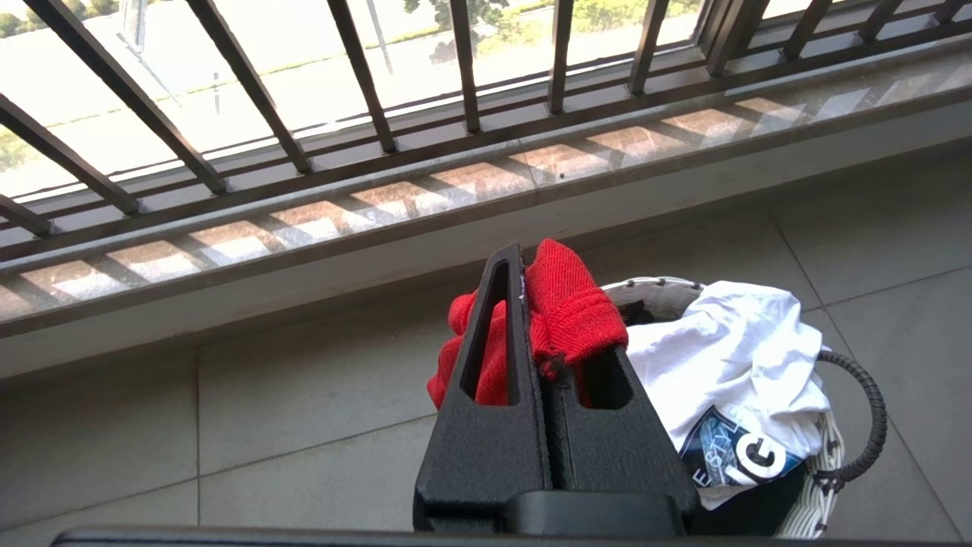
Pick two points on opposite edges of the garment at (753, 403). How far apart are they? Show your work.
Real size ≈ 19.7 cm
Endpoints: (699, 297), (787, 471)
Apparent size = √((787 - 699)² + (471 - 297)²) = 195 px
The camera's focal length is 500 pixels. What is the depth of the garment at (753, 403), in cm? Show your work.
Depth = focal length · real size / apparent size = 500 · 19.7 / 195 = 50.5 cm
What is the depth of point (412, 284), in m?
0.930
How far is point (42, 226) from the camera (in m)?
0.682
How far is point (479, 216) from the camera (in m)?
0.755
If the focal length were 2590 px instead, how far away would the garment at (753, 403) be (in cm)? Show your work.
Depth = focal length · real size / apparent size = 2590 · 19.7 / 195 = 261.7 cm
